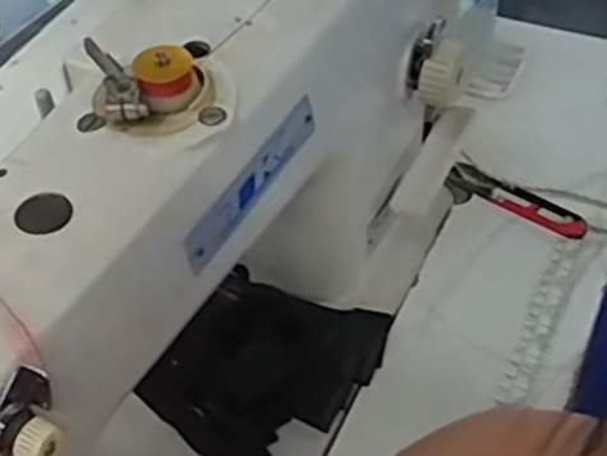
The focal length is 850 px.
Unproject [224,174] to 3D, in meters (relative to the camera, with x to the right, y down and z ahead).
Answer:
(-0.033, -0.022, 0.357)

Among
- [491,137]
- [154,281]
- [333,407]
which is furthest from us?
[491,137]

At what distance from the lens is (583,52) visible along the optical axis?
2.383ft

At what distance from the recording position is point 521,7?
7.490 feet

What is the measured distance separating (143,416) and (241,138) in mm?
222

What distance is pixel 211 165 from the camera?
0.351 meters

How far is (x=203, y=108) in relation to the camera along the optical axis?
0.355 m

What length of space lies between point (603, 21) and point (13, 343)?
2.418 m

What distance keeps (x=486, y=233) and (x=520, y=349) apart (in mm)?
99

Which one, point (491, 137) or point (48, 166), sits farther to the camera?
point (491, 137)

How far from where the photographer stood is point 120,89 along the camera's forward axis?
0.341 metres

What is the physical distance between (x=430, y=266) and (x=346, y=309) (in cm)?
7.3

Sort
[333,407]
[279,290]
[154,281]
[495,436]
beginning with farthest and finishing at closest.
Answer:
[279,290] → [333,407] → [495,436] → [154,281]

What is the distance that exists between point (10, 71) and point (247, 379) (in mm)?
406

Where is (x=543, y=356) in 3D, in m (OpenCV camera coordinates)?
(0.149, 0.080, 0.537)

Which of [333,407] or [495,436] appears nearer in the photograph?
[495,436]

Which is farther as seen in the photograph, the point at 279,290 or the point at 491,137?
the point at 491,137

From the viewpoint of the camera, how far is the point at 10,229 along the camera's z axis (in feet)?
1.006

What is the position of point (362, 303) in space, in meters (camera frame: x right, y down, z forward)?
(0.039, 0.050, 0.569)

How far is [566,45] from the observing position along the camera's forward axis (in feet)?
2.380

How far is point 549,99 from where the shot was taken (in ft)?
2.323

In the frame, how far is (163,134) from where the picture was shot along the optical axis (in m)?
0.346

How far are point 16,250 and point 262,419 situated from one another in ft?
0.769
